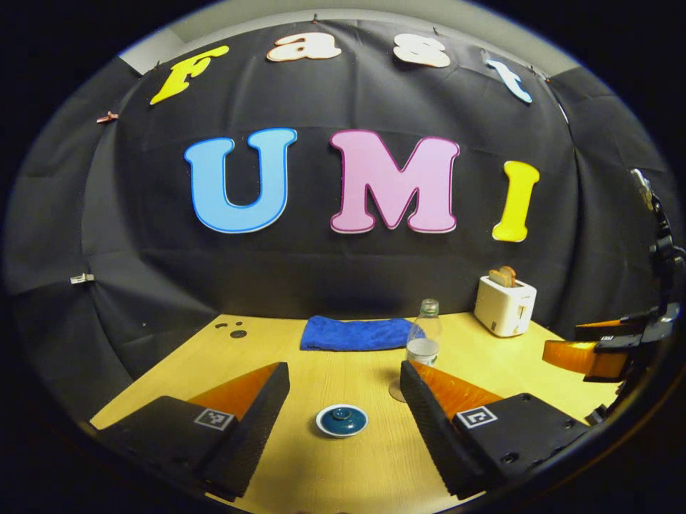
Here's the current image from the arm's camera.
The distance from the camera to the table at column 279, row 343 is 59.8 centimetres.
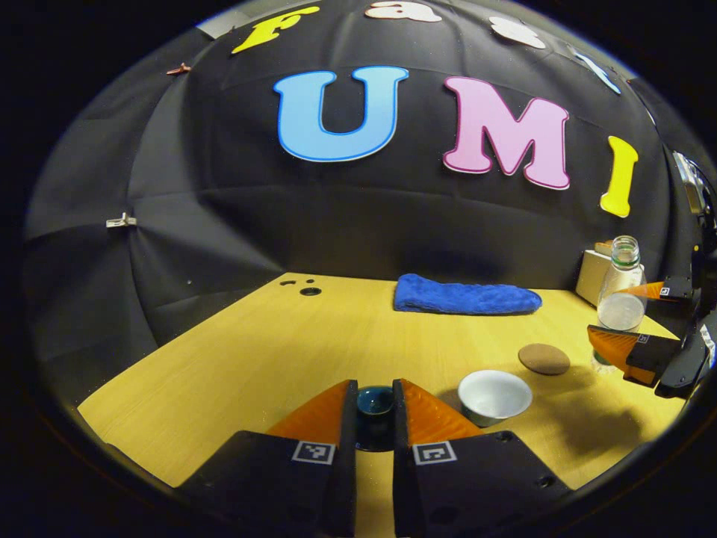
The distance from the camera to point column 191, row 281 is 61.3 centimetres.
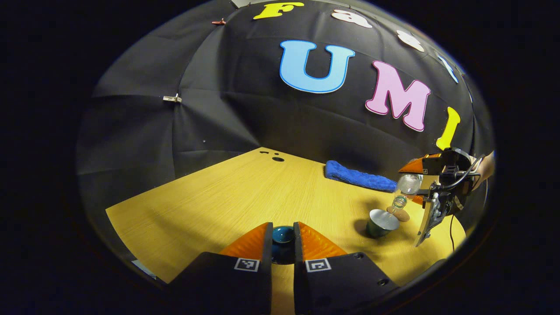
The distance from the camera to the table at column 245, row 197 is 29.4 centimetres.
